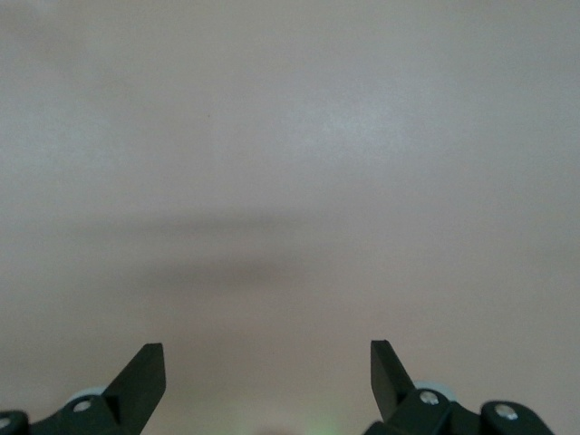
<question>What's the distance to pixel (35,100) from the camera position?</question>
<answer>61.4 cm</answer>
<question>Could you work out the distance between pixel (379,64) and pixel (35,100)?</question>
<answer>60.4 cm</answer>
<question>I want to know how far pixel (379,64) is from the camera.</question>
<answer>59.4 cm</answer>
